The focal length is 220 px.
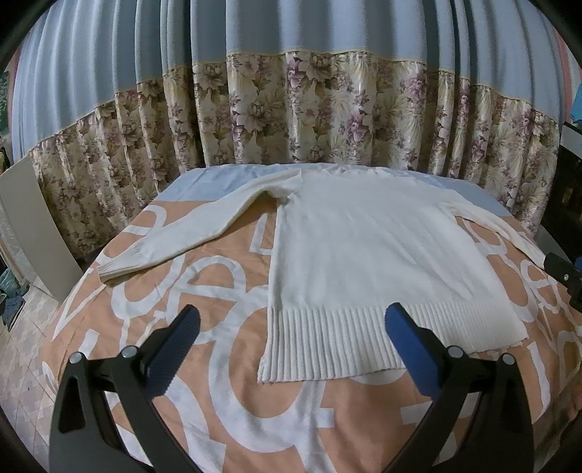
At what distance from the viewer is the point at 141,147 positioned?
2.727 ft

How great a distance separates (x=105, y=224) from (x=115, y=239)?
49.71 inches

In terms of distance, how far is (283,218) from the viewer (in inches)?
15.97

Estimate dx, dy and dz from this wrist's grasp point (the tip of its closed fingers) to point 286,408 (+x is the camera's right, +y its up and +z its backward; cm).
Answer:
(-0.4, -11.8, -2.8)

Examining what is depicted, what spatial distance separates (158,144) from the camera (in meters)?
0.81

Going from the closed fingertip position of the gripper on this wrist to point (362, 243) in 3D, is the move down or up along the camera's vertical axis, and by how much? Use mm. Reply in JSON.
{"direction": "up", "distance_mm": 27}

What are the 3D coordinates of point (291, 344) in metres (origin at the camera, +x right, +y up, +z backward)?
(0.001, -0.110, -0.215)

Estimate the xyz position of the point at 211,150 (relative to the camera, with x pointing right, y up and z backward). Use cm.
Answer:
(-32.5, 36.2, -82.9)

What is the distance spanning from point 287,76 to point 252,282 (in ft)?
2.46

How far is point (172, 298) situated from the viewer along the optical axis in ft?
0.87

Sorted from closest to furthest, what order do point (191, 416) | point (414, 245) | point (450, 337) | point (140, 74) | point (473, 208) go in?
1. point (191, 416)
2. point (450, 337)
3. point (414, 245)
4. point (473, 208)
5. point (140, 74)

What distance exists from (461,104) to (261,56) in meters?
0.78

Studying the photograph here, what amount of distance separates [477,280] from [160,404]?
44.6 cm

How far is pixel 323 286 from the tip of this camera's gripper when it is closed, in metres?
0.16

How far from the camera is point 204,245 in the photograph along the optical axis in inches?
14.14

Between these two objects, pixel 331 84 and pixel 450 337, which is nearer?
pixel 450 337

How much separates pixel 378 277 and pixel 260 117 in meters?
0.74

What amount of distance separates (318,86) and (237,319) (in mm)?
817

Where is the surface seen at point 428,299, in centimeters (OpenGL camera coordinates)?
(18.1, -7.9, -24.7)

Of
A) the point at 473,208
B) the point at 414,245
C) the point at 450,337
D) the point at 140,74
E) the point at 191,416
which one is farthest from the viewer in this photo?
the point at 140,74

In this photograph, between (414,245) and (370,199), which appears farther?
(370,199)

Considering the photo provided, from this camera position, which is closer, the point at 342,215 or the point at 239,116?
the point at 342,215

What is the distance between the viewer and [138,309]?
24.3 cm

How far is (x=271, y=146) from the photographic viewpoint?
865 mm

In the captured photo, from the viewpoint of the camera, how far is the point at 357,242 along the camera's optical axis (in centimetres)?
34.6

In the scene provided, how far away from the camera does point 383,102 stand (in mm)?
696

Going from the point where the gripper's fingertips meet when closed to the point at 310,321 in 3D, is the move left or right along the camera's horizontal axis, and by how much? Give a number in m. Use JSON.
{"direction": "right", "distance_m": 0.022}
